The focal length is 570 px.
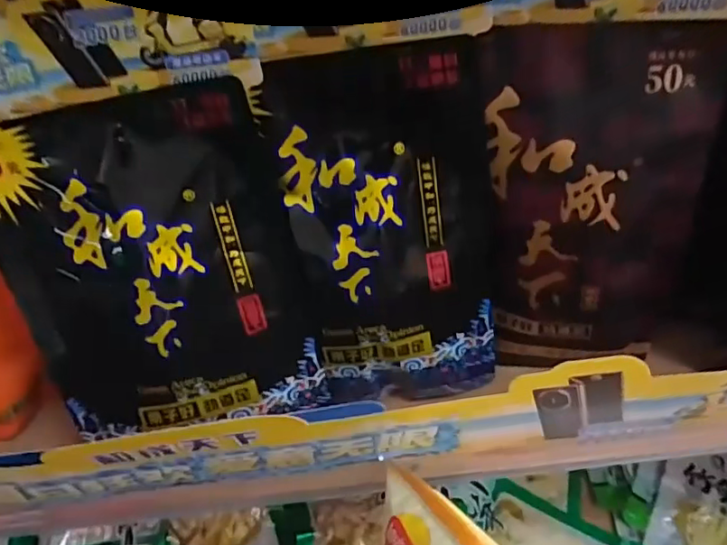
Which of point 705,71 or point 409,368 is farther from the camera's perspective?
point 409,368

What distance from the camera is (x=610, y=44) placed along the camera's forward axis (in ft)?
0.855

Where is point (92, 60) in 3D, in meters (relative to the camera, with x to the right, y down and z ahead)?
(-0.123, -0.096, 0.266)

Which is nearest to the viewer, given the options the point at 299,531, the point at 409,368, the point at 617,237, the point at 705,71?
the point at 705,71

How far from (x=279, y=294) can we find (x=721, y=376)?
0.766 feet

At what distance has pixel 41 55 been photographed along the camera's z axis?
26.2cm

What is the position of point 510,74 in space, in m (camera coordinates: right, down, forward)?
(0.072, -0.096, 0.276)

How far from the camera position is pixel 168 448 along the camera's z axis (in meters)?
0.276

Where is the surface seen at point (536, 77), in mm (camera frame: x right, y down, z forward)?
(84, -94, 273)

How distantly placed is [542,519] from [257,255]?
49.6 centimetres

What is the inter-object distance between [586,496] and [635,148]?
506 millimetres

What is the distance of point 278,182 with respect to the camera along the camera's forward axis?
31.0cm

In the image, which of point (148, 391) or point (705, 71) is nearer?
point (705, 71)

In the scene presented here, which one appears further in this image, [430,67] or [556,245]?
[556,245]

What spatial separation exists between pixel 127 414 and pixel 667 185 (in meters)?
0.315

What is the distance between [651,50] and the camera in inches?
10.17

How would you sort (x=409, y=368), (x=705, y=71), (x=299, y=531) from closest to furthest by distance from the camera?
(x=705, y=71) < (x=409, y=368) < (x=299, y=531)

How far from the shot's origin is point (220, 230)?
30.5 centimetres

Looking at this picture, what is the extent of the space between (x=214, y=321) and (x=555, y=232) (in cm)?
19.2

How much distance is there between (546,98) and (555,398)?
147 mm

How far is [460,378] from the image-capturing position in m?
0.356

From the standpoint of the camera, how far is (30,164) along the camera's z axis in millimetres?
286

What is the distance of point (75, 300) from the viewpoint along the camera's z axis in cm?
30.8
